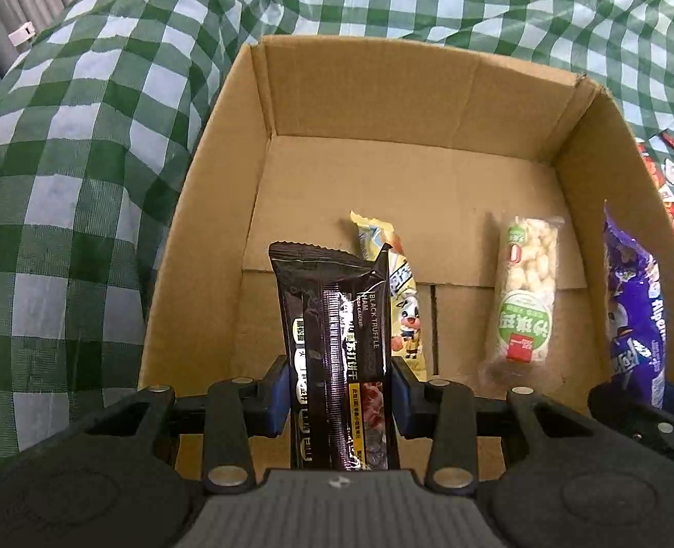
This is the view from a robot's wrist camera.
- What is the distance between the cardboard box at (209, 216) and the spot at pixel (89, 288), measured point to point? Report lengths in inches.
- 3.0 in
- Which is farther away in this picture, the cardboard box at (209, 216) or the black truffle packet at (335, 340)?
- The cardboard box
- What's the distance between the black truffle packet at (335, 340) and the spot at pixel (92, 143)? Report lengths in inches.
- 7.0 in
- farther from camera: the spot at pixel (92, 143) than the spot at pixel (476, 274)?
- No
